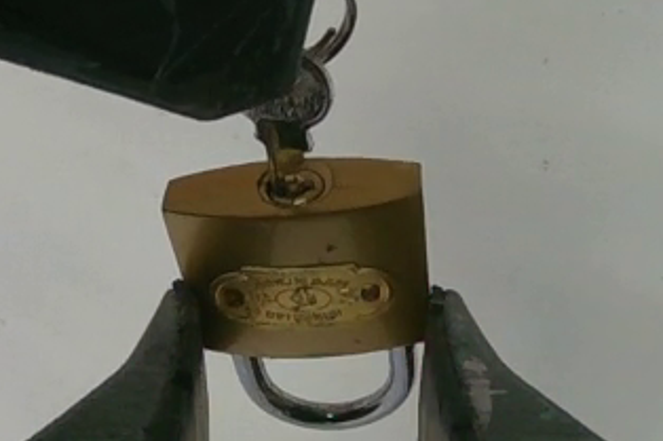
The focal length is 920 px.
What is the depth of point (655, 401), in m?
0.31
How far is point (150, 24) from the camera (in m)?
0.08
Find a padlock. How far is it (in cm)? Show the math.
Location: (298, 258)
Edge pixels: (180, 268), (424, 249)
Size in pixels = √((424 - 180)² + (268 - 249)²) = 245 px
Physical size ≈ 3.5 cm
Distance from the camera = focal length × physical size / size in pixels = 920 × 3.5 / 245 = 13.1 cm
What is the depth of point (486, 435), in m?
0.09
